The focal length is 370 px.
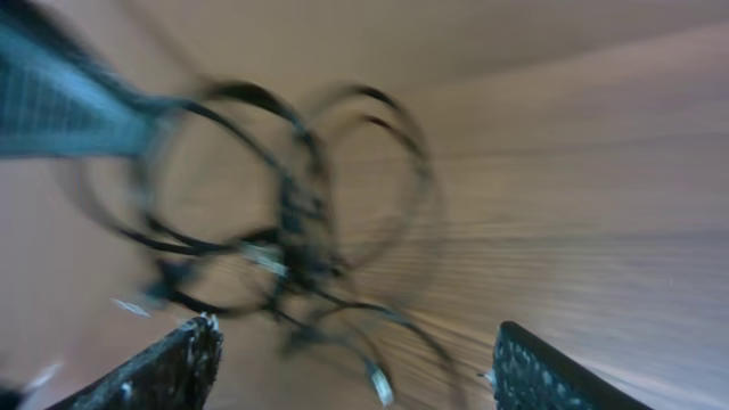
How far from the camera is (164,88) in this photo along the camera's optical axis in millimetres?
912

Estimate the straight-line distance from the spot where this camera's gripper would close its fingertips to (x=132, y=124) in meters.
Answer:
0.12

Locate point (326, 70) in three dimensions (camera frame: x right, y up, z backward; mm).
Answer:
(-67, 257, -713)

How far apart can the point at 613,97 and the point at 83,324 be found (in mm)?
1042

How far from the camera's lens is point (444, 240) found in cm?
40.1

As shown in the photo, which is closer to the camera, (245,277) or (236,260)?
(245,277)

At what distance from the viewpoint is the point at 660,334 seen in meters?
0.25

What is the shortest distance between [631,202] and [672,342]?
120 millimetres

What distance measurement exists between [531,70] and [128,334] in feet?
2.59

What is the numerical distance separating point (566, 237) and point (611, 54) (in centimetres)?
25.9

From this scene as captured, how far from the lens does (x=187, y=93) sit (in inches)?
37.33

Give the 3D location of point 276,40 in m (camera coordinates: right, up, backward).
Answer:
(-0.163, 0.313, -0.708)

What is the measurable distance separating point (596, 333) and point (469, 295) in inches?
4.12

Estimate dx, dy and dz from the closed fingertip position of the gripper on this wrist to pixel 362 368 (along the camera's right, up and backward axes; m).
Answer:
(0.002, -0.127, -0.266)

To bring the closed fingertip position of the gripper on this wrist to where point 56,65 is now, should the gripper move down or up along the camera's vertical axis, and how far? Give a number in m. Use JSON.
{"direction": "up", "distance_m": 0.084}

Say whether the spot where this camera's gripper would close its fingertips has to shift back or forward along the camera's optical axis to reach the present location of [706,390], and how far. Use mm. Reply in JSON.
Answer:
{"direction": "forward", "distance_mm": 129}

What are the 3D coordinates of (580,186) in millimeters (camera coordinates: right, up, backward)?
(210, 16, -352)

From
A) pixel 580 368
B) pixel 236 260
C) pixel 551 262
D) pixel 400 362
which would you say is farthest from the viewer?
pixel 236 260

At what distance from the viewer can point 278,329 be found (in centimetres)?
45.9

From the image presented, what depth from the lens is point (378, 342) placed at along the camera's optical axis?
369mm

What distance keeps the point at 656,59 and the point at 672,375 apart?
330 mm

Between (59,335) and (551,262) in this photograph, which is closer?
(551,262)

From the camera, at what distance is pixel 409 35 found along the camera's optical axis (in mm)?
564

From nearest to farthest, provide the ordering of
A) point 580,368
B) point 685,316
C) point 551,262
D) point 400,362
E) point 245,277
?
1. point 580,368
2. point 685,316
3. point 551,262
4. point 400,362
5. point 245,277

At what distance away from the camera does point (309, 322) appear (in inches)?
17.22

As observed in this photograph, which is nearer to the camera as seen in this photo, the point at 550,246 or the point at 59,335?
the point at 550,246

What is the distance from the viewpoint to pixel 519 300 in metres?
0.32
